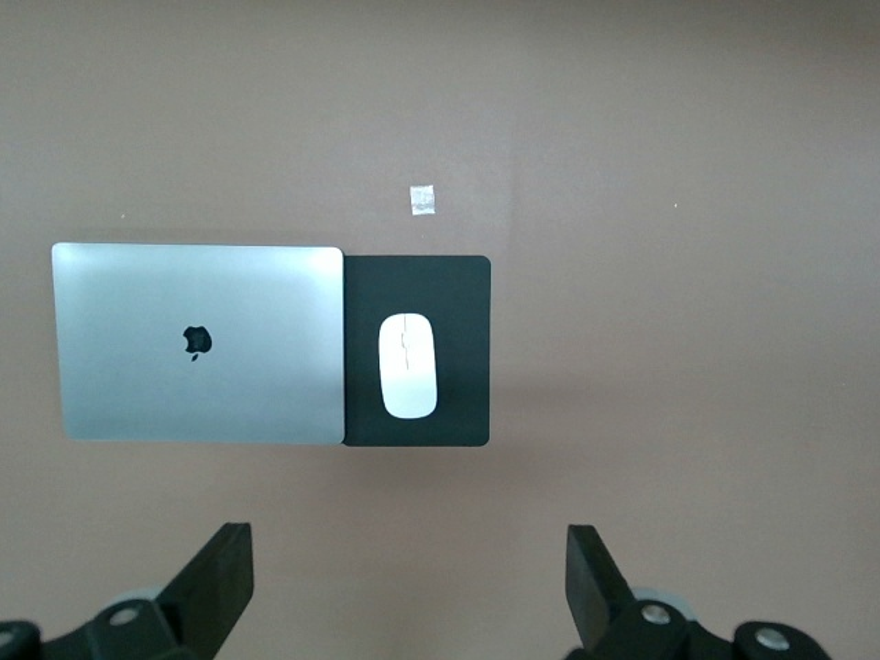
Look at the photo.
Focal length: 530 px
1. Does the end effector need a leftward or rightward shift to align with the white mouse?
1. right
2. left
2
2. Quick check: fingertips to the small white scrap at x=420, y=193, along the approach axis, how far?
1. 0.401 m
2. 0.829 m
1
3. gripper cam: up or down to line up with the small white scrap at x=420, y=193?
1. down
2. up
2
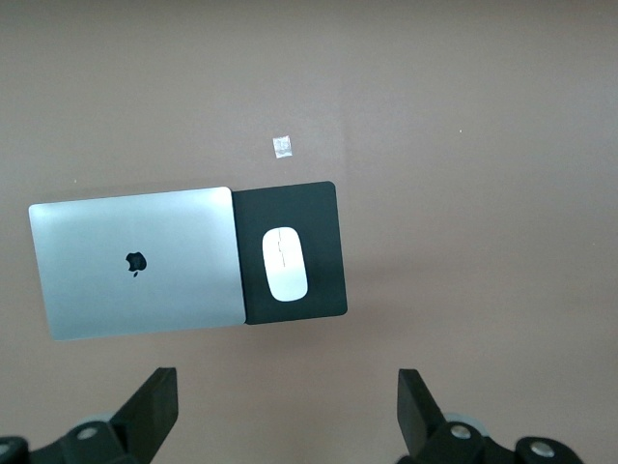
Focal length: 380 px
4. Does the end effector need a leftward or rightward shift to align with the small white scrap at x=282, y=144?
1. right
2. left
2
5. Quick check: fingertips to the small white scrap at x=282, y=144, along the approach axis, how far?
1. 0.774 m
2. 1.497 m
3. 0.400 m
3
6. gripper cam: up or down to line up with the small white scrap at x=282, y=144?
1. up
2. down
1
